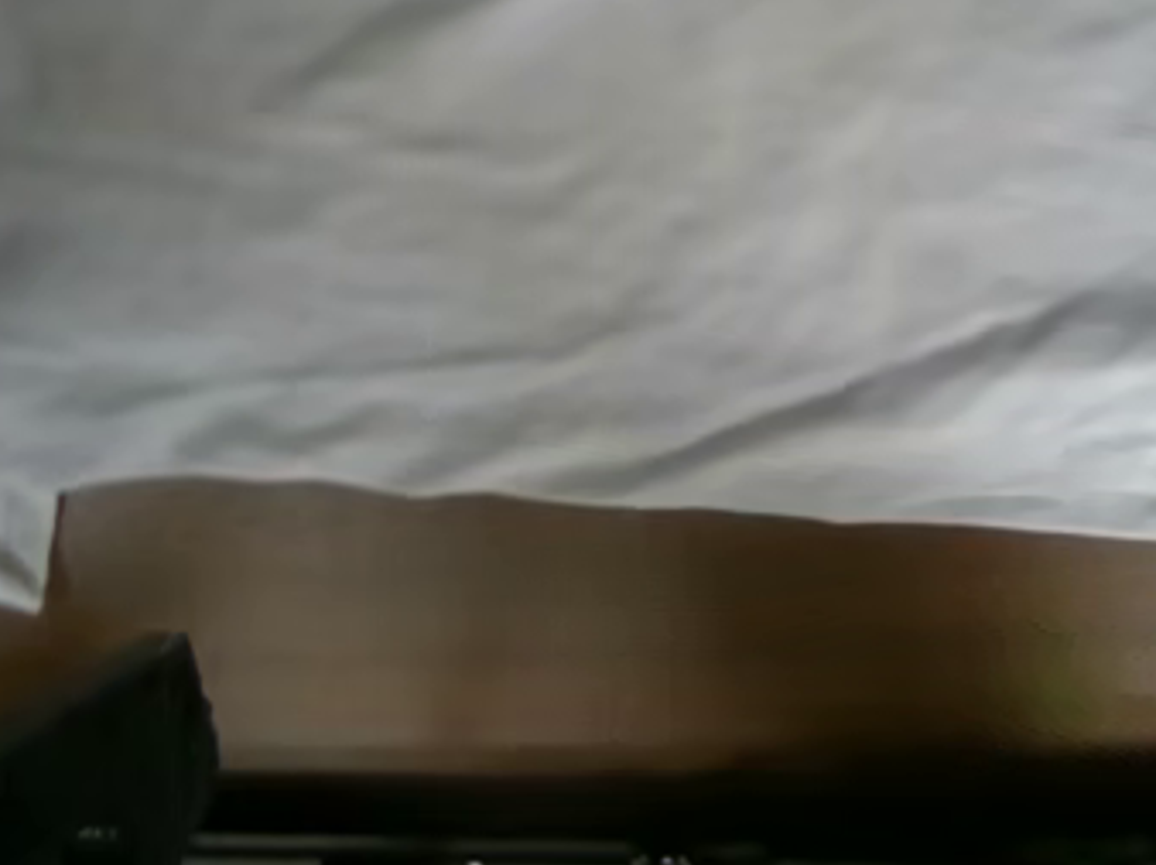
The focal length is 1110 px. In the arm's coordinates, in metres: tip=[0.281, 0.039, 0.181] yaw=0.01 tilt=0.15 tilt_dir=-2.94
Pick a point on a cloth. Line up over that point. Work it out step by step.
Cloth: pixel (654, 90)
Spot straight below the gripper: (847, 81)
Error right in the image ≈ -0.047 m
Error up in the image ≈ -0.005 m
Image right, in the arm's axes = (cos(yaw), sin(yaw)) = (cos(0.01), sin(0.01)) = (1.000, 0.010)
Image up, in the arm's axes = (-sin(yaw), cos(yaw)) = (-0.010, 1.000)
Move = error right × image right + error up × image up = -0.047 × (1.000, 0.010) + (-0.005) × (-0.010, 1.000) = (-0.047, -0.005) m
Goal = tip + move = (0.281, 0.039) + (-0.047, -0.005) = (0.234, 0.034) m
Length of the move = √((-0.047)² + (-0.005)²) = 0.047 m
Already lined up (within 0.02 m)? 0.047 ≥ 0.02, so no
